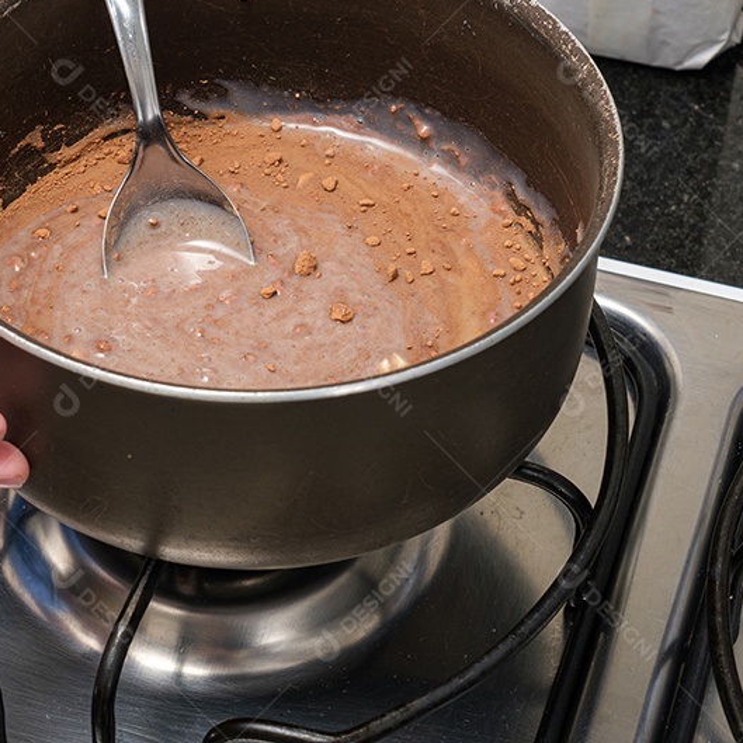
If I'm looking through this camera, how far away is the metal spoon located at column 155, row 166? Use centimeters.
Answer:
63.6 cm
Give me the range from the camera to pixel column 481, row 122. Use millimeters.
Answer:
644 mm
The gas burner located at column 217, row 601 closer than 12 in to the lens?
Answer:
no
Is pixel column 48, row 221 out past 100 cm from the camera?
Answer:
no
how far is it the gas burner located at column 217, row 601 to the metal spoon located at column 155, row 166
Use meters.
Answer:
0.132 m
